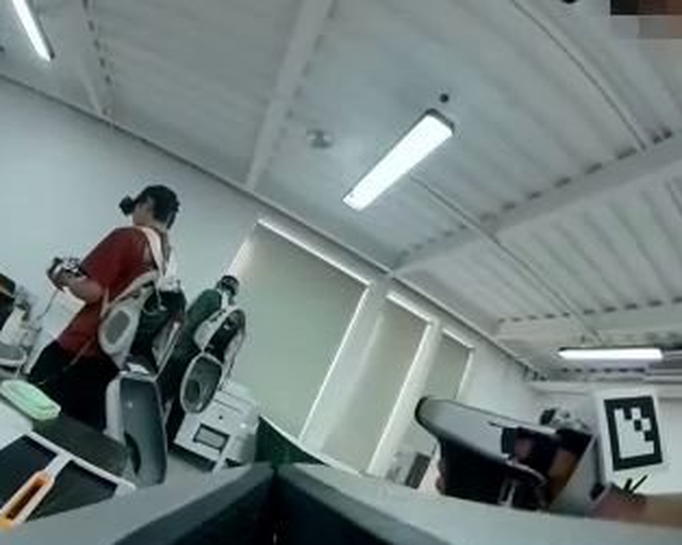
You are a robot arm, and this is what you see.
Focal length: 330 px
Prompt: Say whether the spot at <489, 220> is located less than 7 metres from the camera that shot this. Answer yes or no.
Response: Yes.

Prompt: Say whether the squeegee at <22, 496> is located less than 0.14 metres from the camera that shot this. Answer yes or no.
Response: No.

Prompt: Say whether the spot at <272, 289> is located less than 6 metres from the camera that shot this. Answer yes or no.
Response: Yes.

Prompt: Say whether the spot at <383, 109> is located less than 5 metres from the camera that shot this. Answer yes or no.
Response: Yes.

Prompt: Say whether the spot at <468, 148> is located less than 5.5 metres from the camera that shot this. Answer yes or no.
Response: Yes.

